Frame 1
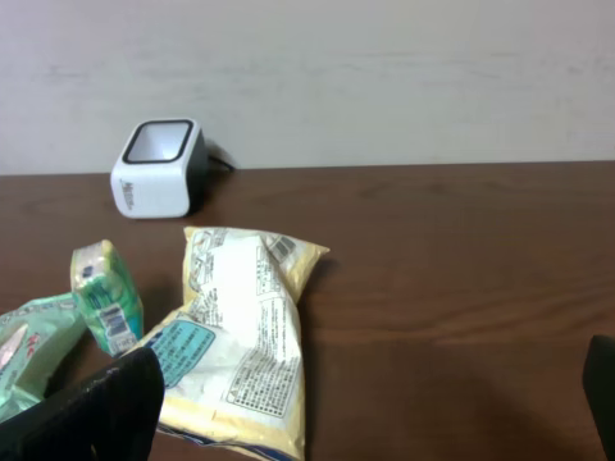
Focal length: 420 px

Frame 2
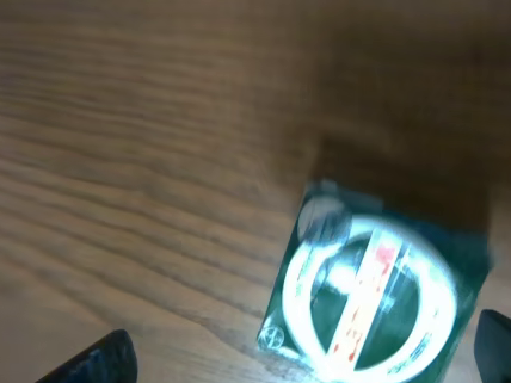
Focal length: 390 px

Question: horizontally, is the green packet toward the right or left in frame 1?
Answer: Left

